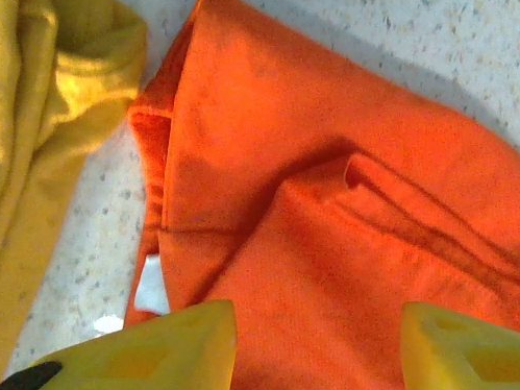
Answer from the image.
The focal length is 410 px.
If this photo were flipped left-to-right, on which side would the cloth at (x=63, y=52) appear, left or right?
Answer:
right
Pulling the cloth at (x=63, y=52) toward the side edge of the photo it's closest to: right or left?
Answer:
left
